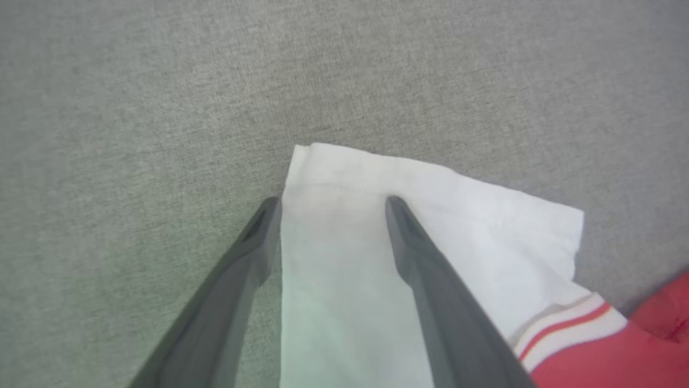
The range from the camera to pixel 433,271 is 2.8 in.
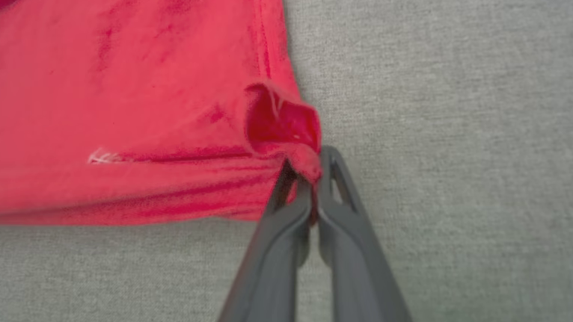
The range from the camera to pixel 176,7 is 8.3 in.
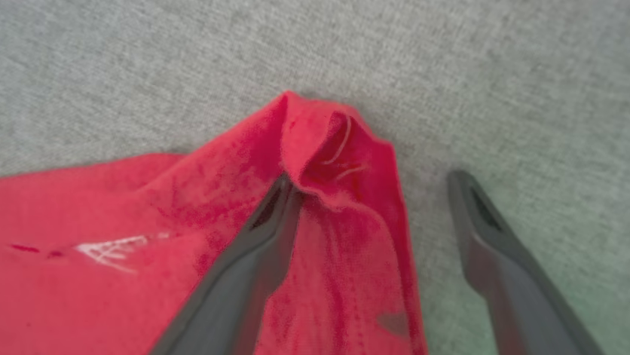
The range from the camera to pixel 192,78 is 4.1 in.
